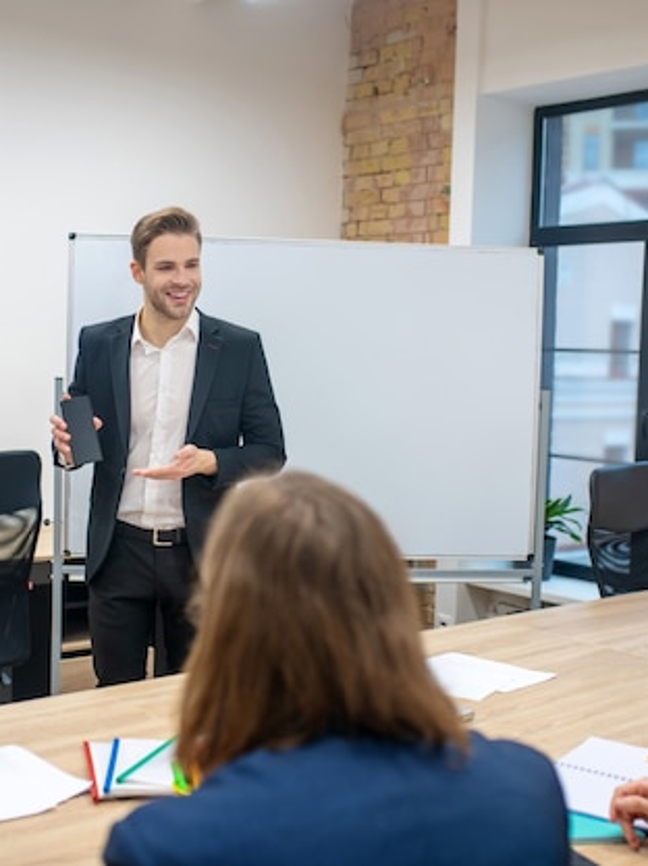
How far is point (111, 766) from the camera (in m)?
1.94
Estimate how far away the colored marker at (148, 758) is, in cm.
195.8
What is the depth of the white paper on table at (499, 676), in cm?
261.3
